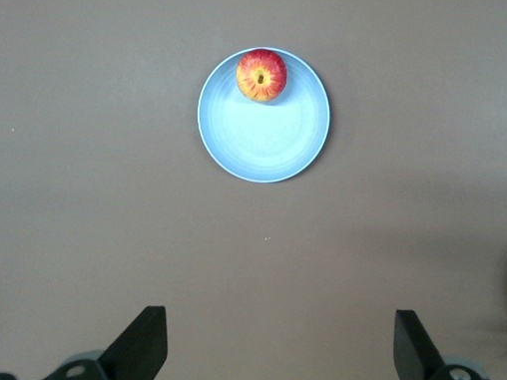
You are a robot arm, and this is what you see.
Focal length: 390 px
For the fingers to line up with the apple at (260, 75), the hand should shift 5.2 cm left.
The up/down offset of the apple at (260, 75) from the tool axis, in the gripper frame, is 18.2 cm up.
